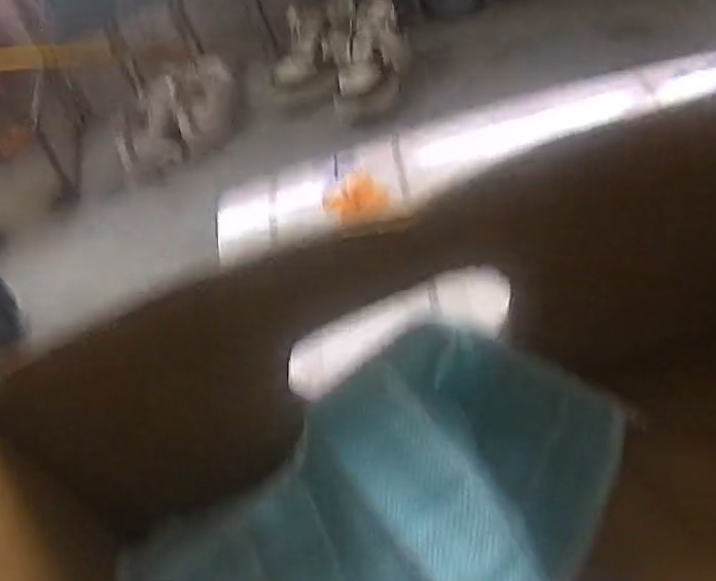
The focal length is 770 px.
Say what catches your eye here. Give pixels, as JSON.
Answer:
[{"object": "teal woven cloth", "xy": [427, 569]}]

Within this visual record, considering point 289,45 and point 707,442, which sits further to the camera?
point 289,45

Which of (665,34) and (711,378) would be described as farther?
(665,34)

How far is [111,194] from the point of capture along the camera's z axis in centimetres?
138.4

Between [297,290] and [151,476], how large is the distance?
9.3 centimetres

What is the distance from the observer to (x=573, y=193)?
0.22 metres

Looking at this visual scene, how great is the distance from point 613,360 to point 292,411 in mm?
117

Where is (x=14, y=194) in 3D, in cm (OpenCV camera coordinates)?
(-68.5, -21.3, 143.8)

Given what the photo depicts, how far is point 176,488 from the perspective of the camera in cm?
27.0

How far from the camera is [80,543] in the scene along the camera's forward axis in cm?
24.8

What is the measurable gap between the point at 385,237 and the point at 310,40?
1.22 m

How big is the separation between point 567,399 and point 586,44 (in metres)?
1.20

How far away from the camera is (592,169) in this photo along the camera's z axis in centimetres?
22.0

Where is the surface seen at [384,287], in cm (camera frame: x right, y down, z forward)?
(0.8, -0.1, 23.4)

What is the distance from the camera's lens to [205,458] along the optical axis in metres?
0.26

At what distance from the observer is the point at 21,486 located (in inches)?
9.11

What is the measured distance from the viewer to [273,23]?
147.5cm

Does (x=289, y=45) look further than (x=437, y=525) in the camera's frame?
Yes
